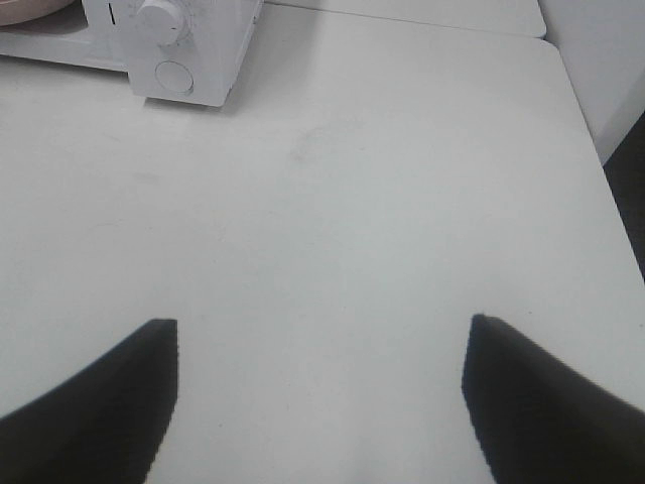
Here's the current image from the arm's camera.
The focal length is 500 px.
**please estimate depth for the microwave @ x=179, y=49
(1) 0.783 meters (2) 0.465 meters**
2

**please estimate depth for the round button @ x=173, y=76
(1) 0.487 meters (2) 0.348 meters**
1

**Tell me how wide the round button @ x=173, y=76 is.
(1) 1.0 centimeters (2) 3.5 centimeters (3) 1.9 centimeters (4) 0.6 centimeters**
2

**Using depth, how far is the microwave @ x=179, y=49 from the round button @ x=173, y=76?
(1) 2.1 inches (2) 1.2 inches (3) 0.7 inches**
2

